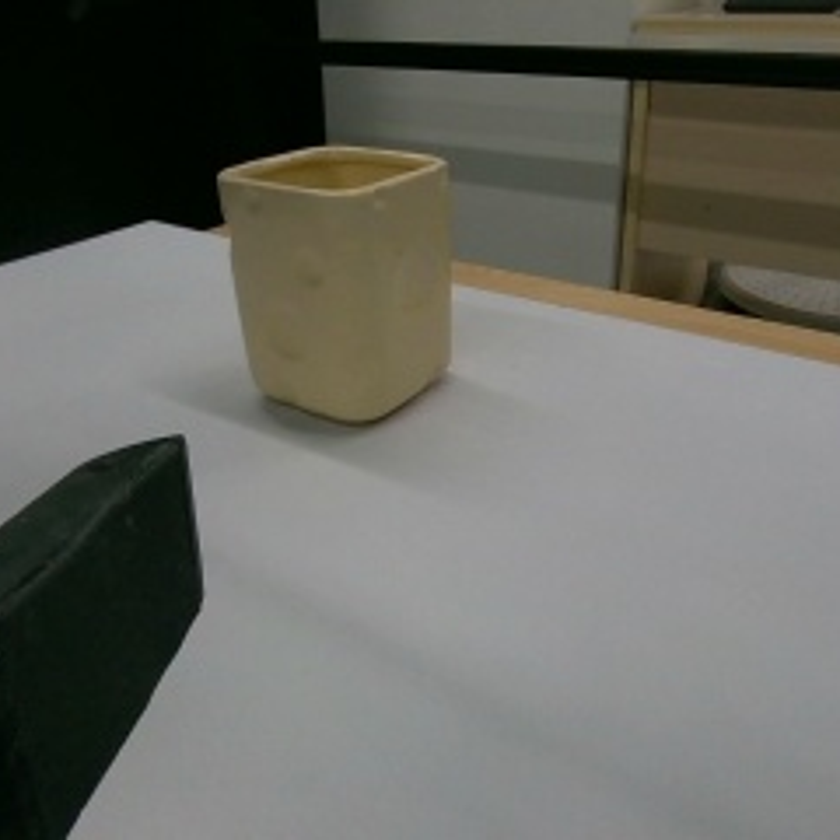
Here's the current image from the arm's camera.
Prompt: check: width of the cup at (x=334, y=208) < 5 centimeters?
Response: No.

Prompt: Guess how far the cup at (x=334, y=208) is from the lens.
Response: Somewhere near 29.7 centimeters.

